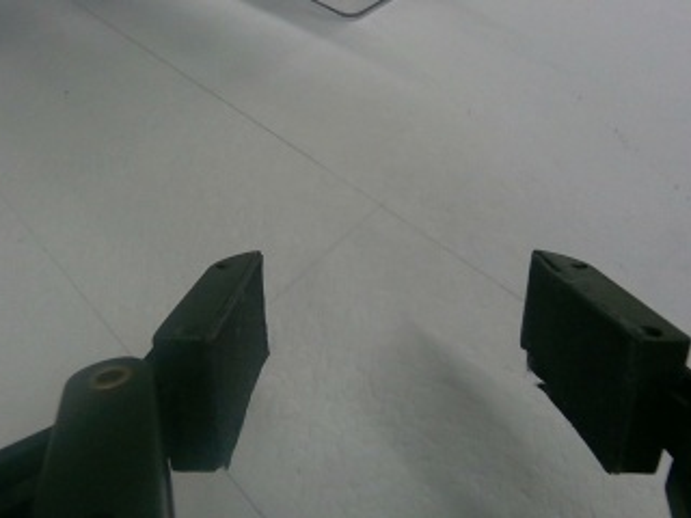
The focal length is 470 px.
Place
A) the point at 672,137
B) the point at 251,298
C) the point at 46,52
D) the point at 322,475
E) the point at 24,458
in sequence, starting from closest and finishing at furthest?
the point at 24,458, the point at 251,298, the point at 322,475, the point at 672,137, the point at 46,52

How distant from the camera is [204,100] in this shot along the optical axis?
0.21m

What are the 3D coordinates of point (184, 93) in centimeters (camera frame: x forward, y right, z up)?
(21.3, -7.3, 7.5)

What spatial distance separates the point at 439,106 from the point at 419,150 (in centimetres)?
2.7

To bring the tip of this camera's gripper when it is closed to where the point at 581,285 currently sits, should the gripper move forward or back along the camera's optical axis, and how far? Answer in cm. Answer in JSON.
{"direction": "back", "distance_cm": 3.3}

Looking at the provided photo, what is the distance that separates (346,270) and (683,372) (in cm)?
10.3

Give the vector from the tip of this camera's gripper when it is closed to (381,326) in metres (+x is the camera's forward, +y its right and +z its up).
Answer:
(0.032, 0.000, -0.014)

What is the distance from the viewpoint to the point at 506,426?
0.12 m

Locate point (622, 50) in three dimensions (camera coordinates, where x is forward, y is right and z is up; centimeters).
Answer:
(20.9, 12.6, 9.5)

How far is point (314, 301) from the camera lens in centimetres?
15.1

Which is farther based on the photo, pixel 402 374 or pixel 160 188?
pixel 160 188

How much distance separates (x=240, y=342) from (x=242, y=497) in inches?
2.42

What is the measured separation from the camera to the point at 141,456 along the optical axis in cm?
5.4

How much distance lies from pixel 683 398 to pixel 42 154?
0.23m

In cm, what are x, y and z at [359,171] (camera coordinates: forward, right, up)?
(18.0, 0.5, 3.3)

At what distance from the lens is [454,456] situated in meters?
0.12

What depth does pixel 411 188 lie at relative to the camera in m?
0.17

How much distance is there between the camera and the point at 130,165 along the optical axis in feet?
0.62

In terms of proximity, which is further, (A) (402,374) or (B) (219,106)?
(B) (219,106)

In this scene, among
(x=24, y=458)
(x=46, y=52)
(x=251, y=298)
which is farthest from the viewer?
(x=46, y=52)

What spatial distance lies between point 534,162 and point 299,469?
13.5 centimetres

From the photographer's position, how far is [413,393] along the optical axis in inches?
5.20

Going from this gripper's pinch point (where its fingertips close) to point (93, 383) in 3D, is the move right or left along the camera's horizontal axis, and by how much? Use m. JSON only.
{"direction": "left", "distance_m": 0.046}

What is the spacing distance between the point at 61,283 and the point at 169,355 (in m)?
0.12

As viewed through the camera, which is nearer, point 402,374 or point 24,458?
point 24,458

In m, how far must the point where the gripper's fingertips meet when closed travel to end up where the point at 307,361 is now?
0.04

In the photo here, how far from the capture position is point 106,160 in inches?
7.58
